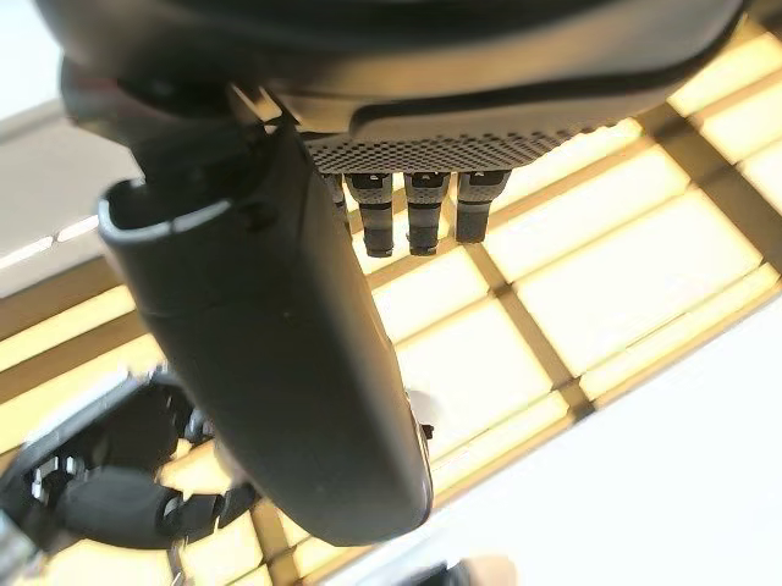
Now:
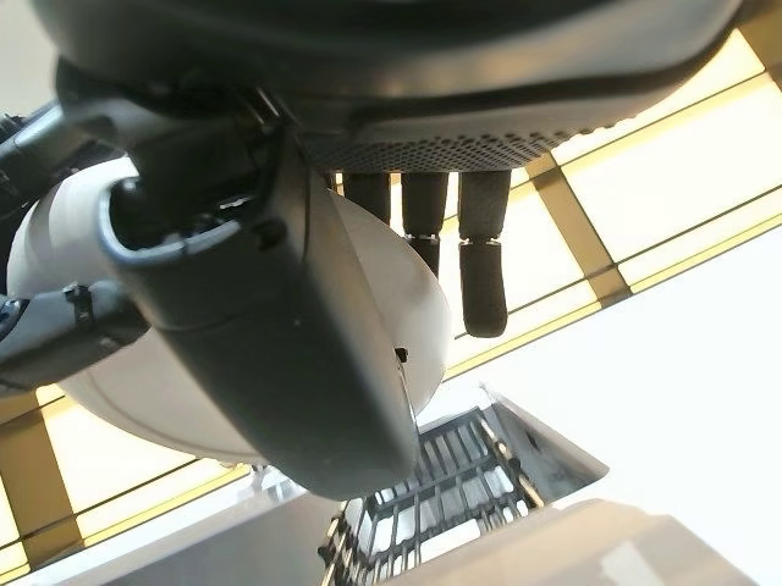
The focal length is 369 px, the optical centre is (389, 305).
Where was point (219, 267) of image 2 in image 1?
on the gripper
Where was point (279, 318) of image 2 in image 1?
on the gripper
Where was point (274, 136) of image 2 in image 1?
on the gripper
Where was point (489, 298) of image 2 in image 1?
moved
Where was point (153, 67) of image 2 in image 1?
on the gripper
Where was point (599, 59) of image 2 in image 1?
on the gripper
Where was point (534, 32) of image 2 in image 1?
on the gripper
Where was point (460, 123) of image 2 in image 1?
on the gripper
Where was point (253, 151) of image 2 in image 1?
on the gripper
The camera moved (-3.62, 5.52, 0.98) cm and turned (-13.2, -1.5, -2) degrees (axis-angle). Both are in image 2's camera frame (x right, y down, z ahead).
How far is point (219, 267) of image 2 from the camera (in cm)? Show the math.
Same point in image 1: it moves with the camera, so can't triangulate
Estimated depth: about 5.0 cm
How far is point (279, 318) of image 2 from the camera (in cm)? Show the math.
Same point in image 1: it moves with the camera, so can't triangulate
Estimated depth: about 5.6 cm
